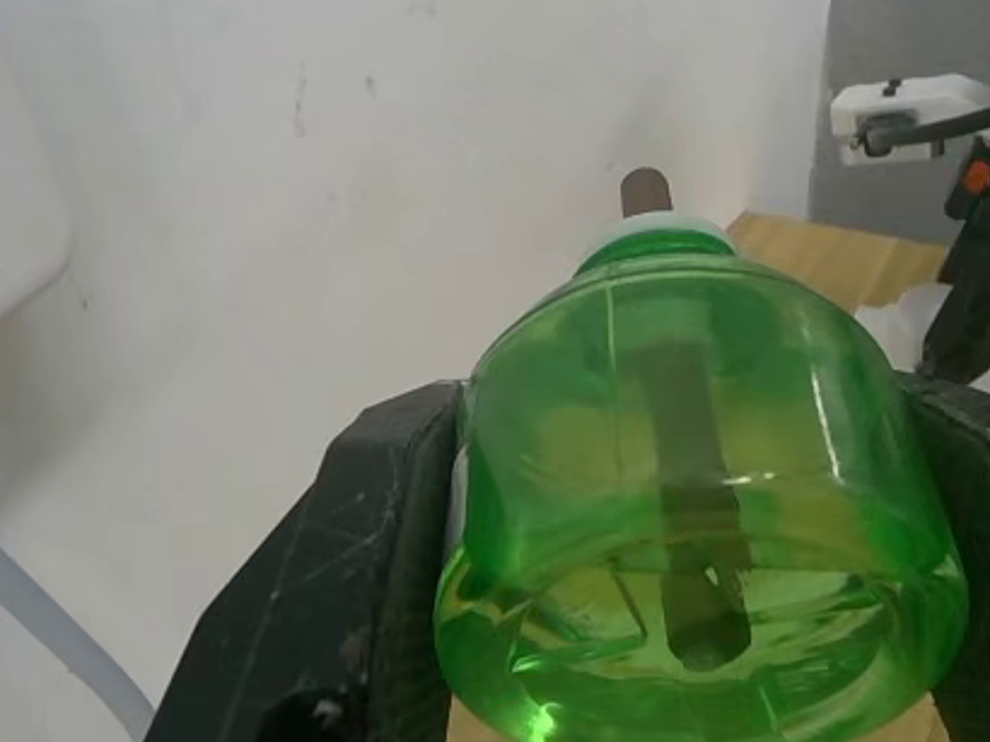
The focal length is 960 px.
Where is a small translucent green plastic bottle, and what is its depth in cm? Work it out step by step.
Location: (696, 523)
Endpoints: (459, 467), (949, 535)
Span in pixels = √((949 - 459)² + (535 - 467)²) = 495 px
Real span ≈ 3.8 cm
Depth = focal length × real span / span in pixels = 960 × 3.8 / 495 = 7.4 cm
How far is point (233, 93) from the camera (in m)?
0.243
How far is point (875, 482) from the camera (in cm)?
7.1
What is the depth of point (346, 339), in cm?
30.1
